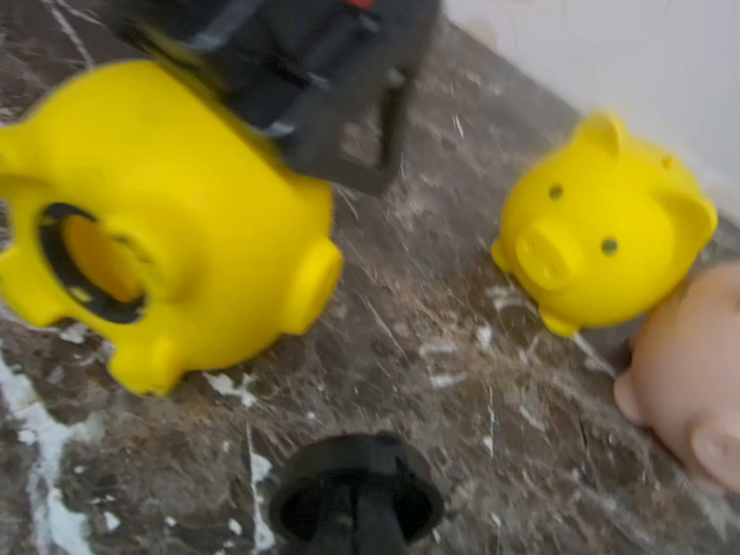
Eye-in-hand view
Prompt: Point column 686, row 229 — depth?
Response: 219 millimeters

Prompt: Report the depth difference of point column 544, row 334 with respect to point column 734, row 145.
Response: -203 millimeters

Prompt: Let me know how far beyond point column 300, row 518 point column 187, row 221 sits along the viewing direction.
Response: 26 millimeters

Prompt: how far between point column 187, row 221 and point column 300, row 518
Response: 75 millimeters

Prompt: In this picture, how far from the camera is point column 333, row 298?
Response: 244 millimeters

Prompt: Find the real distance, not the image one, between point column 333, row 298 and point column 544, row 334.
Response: 136 millimeters

